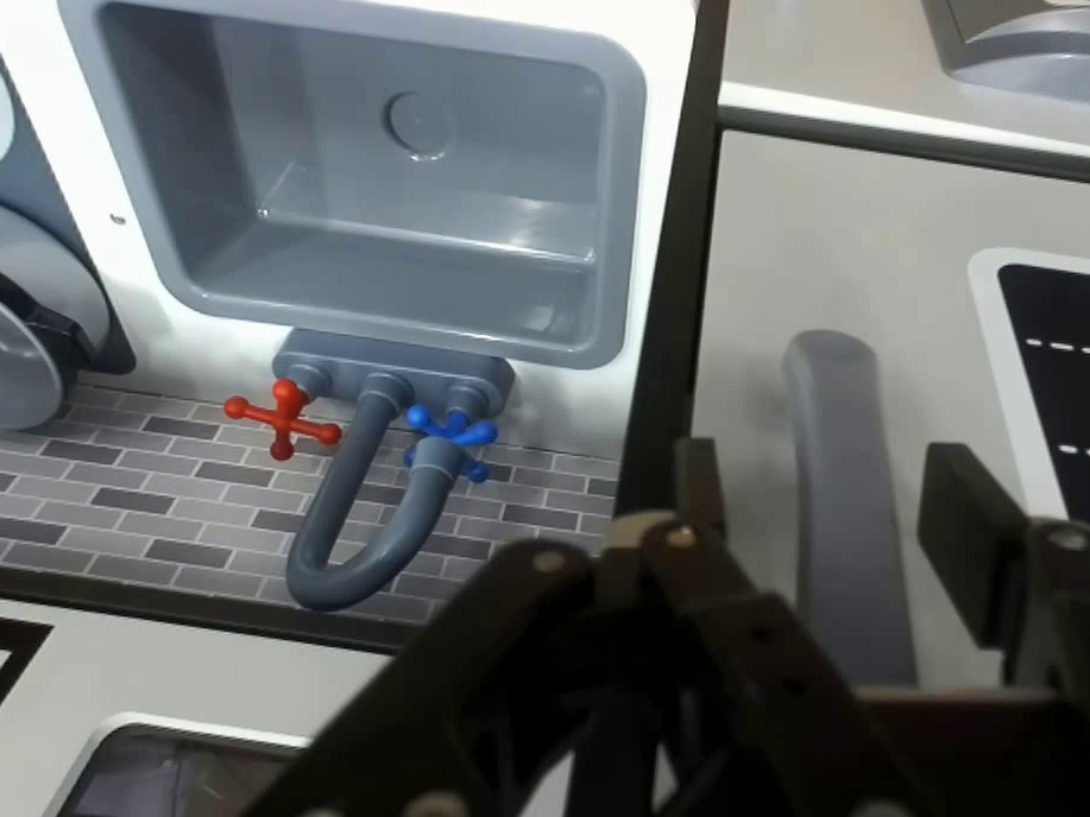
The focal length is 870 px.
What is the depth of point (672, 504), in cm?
18.0
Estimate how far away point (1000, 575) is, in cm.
13.4
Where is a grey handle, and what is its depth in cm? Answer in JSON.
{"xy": [852, 599], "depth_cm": 13.7}
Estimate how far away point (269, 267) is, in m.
0.496
